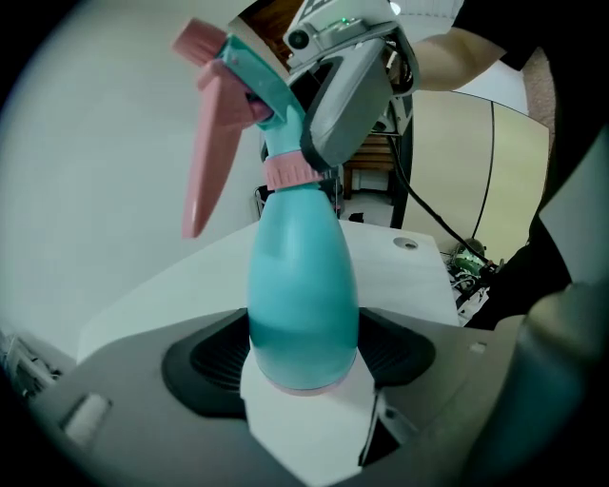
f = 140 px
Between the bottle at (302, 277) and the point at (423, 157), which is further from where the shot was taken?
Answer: the point at (423, 157)
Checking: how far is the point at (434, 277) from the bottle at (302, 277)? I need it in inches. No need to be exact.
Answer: 12 in
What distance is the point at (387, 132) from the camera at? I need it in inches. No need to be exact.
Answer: 5 in
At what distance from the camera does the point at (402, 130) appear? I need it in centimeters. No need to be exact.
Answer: 12 cm
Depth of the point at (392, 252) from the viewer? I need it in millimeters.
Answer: 304 mm
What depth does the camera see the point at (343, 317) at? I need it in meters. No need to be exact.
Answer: 0.06 m
